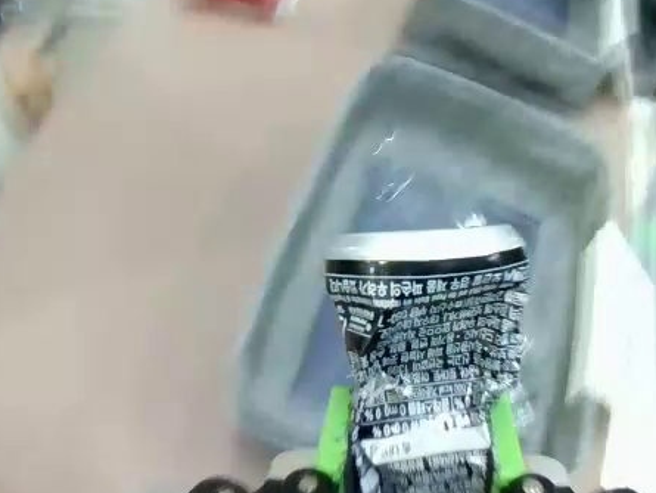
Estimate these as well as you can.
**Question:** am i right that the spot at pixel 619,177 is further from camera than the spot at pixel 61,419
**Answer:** yes

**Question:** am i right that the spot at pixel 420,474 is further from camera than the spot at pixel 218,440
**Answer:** no

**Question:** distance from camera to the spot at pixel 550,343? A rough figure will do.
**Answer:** 39 cm, roughly.

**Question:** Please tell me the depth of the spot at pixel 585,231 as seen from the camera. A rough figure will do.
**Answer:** I'd say 41 cm.

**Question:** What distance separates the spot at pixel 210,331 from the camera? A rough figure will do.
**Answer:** It's about 41 cm away.

